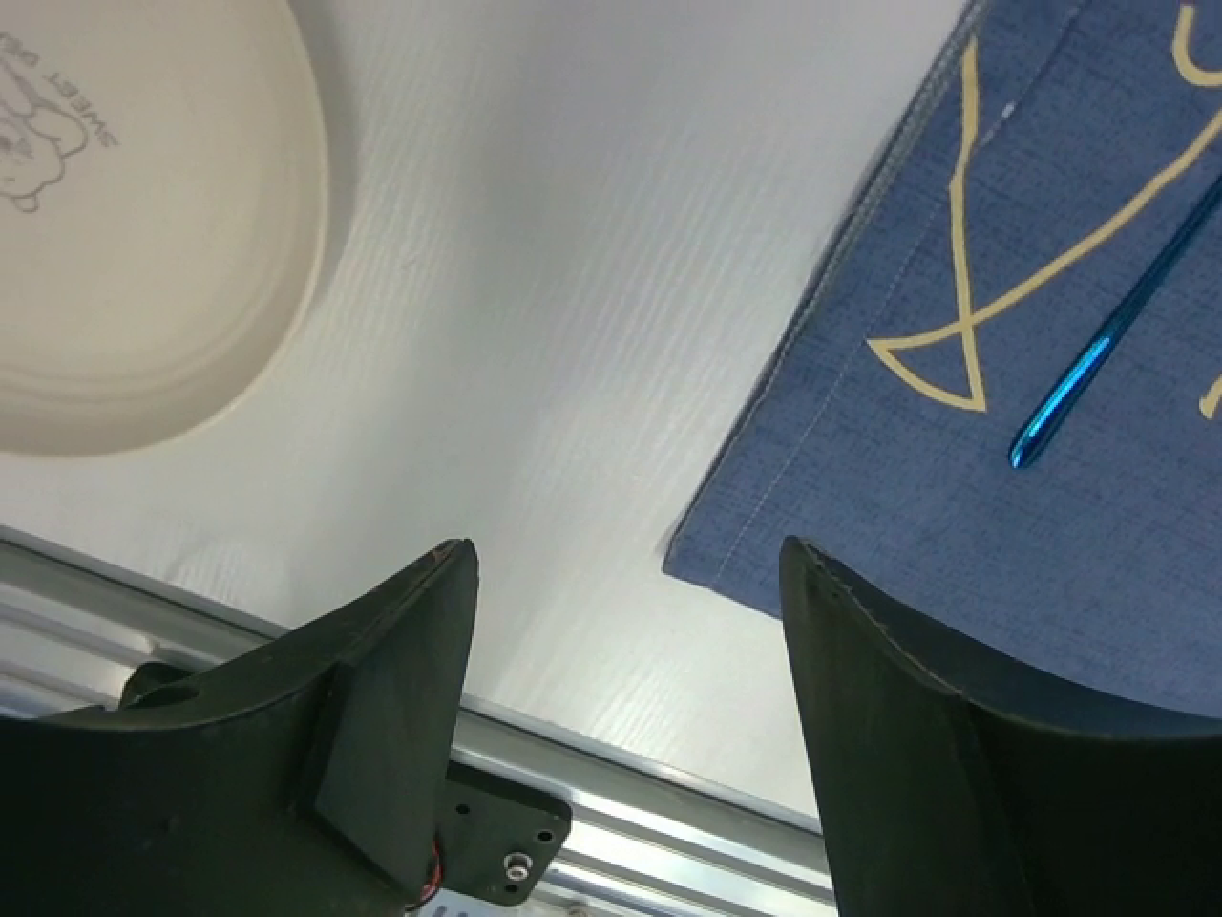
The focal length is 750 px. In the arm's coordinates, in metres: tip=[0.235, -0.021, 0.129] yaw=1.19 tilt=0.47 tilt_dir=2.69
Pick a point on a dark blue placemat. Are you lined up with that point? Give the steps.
Dark blue placemat: pixel (1066, 151)
Spot straight below the gripper: (617, 382)
Offset right in the image ~ 0.135 m
Offset up in the image ~ 0.072 m
Image right, in the arm's axes = (cos(yaw), sin(yaw)) = (cos(1.19), sin(1.19)) = (0.372, 0.928)
Image up, in the arm's axes = (-sin(yaw), cos(yaw)) = (-0.928, 0.372)
Move = offset right * image right + offset up * image up = 0.135 * (0.372, 0.928) + 0.072 * (-0.928, 0.372) = (-0.017, 0.152) m
New position = tip + move = (0.235, -0.021) + (-0.017, 0.152) = (0.218, 0.131) m
Length of the move = sqrt((-0.017)**2 + 0.152**2) = 0.153 m
Lined up (within 0.02 m)? 0.153 >= 0.02, so no
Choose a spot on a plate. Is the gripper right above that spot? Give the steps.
Plate: pixel (163, 142)
Spot straight below the gripper: (617, 382)
Offset right in the image ~ -0.137 m
Offset up in the image ~ 0.078 m
Image right, in the arm's axes = (cos(yaw), sin(yaw)) = (cos(1.19), sin(1.19)) = (0.372, 0.928)
Image up, in the arm's axes = (-sin(yaw), cos(yaw)) = (-0.928, 0.372)
Move = offset right * image right + offset up * image up = -0.137 * (0.372, 0.928) + 0.078 * (-0.928, 0.372) = (-0.123, -0.098) m
New position = tip + move = (0.235, -0.021) + (-0.123, -0.098) = (0.112, -0.119) m
Length of the move = sqrt((-0.123)**2 + (-0.098)**2) = 0.157 m
Lined up (within 0.02 m)? 0.157 >= 0.02, so no
